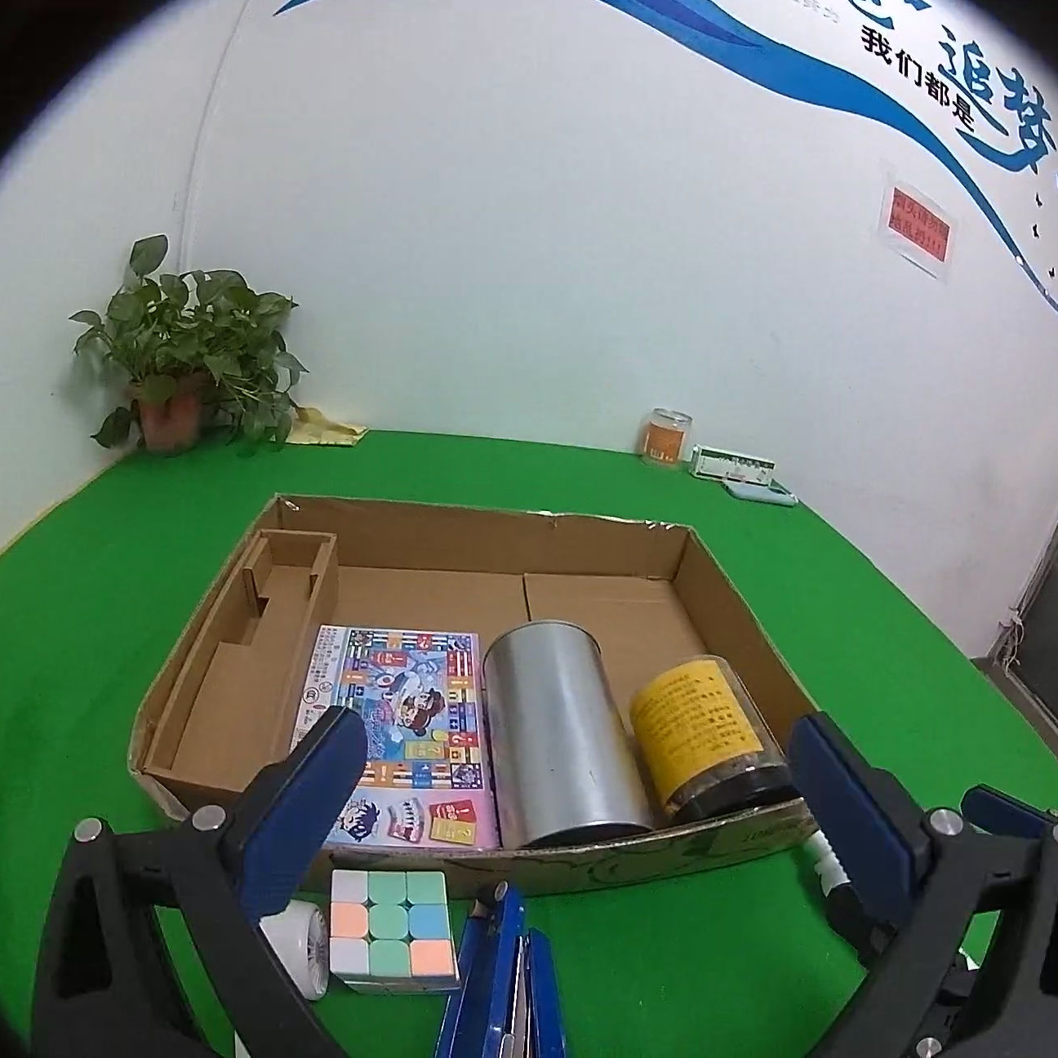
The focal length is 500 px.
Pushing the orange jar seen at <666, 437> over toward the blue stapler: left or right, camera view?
Left

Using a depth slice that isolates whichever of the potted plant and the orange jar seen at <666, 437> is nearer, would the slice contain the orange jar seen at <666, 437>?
No

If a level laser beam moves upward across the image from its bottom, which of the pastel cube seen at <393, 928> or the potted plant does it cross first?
The pastel cube

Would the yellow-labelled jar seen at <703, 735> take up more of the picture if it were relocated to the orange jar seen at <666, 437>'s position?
No

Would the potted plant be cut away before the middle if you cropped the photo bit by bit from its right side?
No

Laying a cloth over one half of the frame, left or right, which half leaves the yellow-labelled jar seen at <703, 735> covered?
Right

